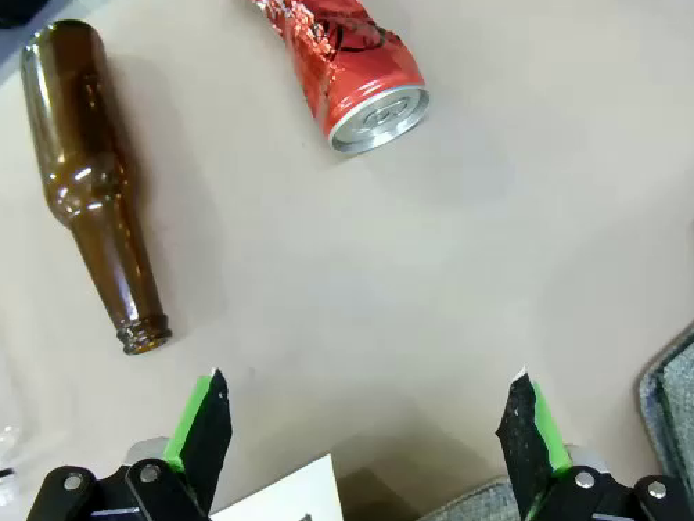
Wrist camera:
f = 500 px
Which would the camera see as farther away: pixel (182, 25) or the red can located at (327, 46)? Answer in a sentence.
It's pixel (182, 25).
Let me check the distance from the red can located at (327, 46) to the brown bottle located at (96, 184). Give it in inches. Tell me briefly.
Roughly 4.9 inches in a straight line.
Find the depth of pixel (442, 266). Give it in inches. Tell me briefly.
Depth: 8.2 inches.
